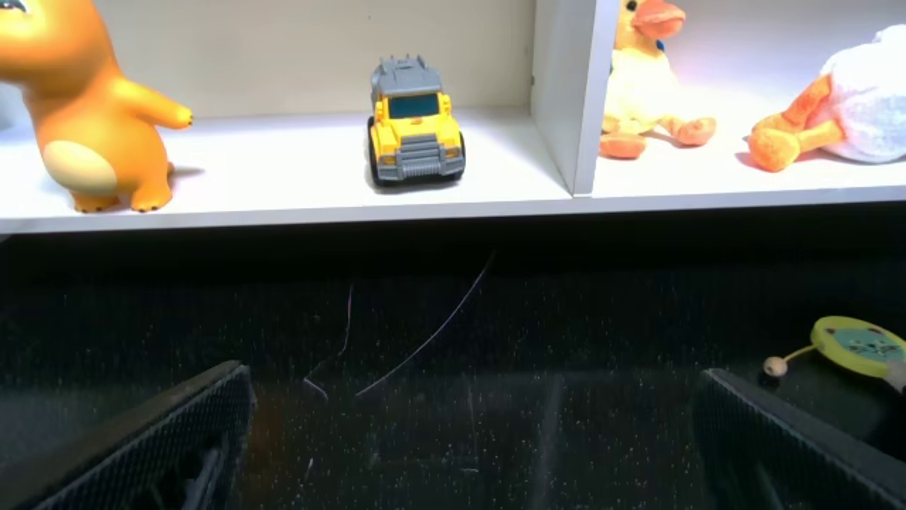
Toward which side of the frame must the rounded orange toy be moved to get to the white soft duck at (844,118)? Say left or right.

right

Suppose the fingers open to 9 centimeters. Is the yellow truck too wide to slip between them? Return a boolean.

false

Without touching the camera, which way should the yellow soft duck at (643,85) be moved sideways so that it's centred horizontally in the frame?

left

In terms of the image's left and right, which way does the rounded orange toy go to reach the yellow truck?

right

